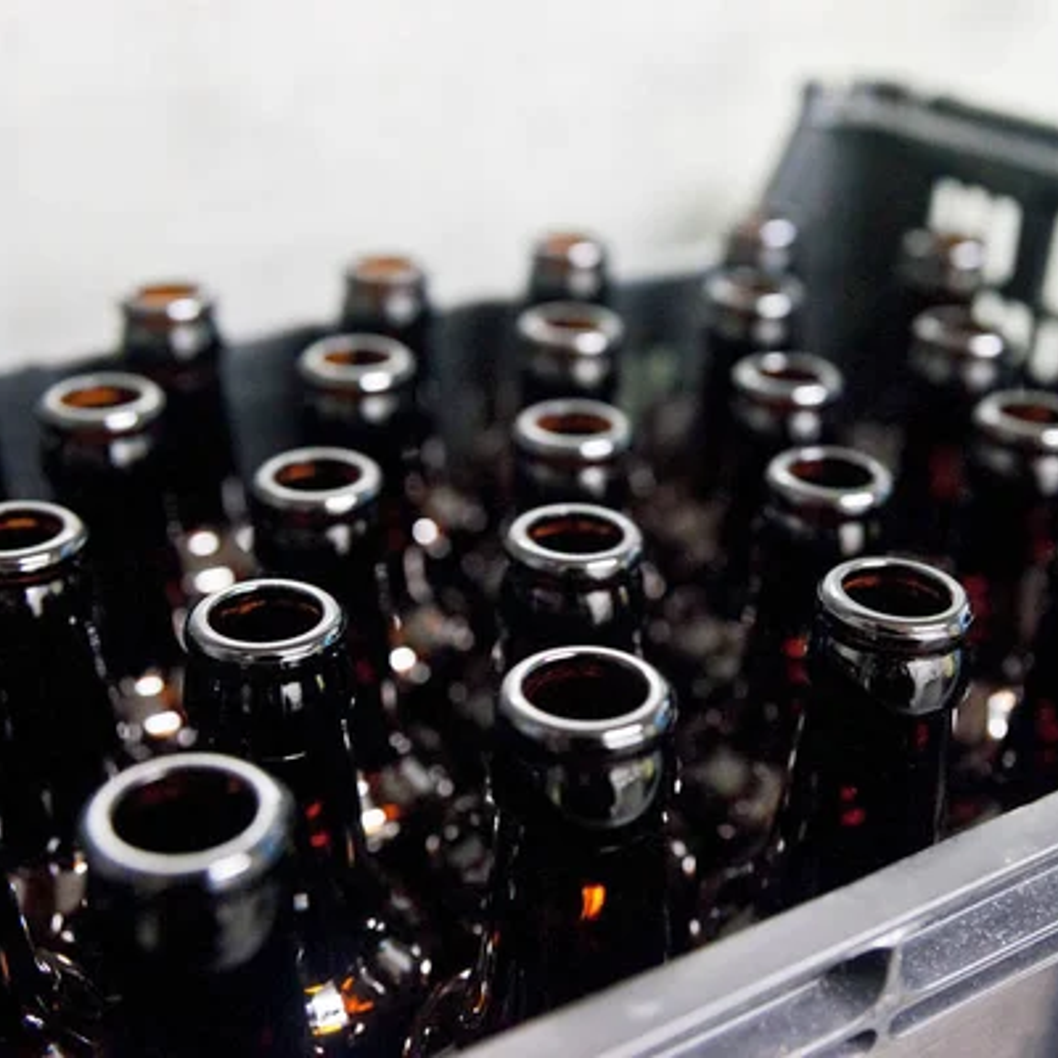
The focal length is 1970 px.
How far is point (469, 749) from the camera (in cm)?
40.4
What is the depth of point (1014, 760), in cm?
38.9
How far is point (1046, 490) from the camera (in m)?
0.398
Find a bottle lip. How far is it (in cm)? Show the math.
Position in the image: (197, 863)
Opposite edges: (83, 837), (289, 826)
Span in pixels = √((289 − 83)² + (837 − 826)²) = 206 px
Physical span ≈ 2.6 cm
Distance from the camera = focal length × physical span ÷ span in pixels = 1970 × 2.6 ÷ 206 = 24.9 cm
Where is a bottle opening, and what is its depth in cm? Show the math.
Position in the image: (186, 810)
Opposite edges: (112, 821), (257, 800)
Span in pixels = √((257 − 112)² + (821 − 800)²) = 147 px
Physical span ≈ 2.0 cm
Distance from the camera = focal length × physical span ÷ span in pixels = 1970 × 2.0 ÷ 147 = 26.8 cm
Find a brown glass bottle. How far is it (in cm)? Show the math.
Position in the image: (30, 686)
Opposite edges: (9, 501), (62, 940)
Span in pixels = √((62 − 9)² + (940 − 501)²) = 442 px
Physical span ≈ 7.5 cm
Distance from the camera = focal length × physical span ÷ span in pixels = 1970 × 7.5 ÷ 442 = 33.4 cm
